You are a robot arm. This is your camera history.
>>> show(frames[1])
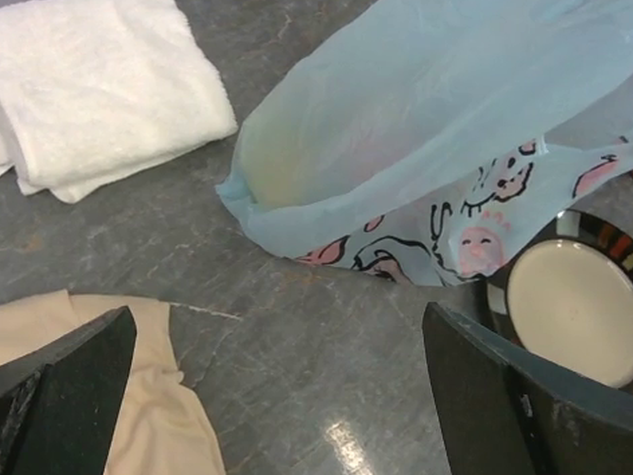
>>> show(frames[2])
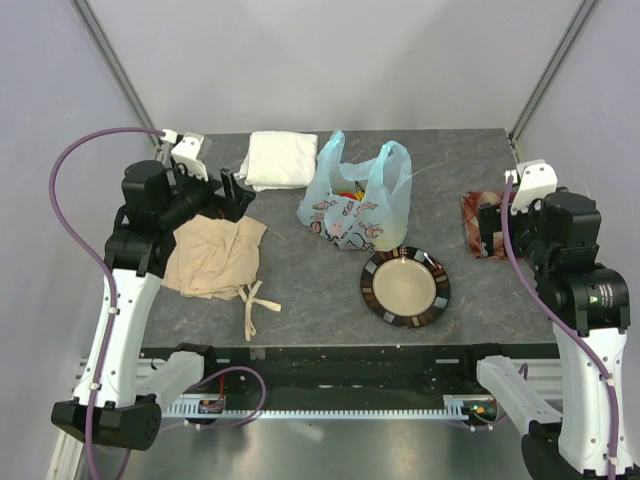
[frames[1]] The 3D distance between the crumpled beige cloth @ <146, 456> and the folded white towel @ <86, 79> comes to 0.340 meters.
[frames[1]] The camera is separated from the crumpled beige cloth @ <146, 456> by 0.384 meters.
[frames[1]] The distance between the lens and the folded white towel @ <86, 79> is 0.481 meters.
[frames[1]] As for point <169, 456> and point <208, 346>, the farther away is point <208, 346>.
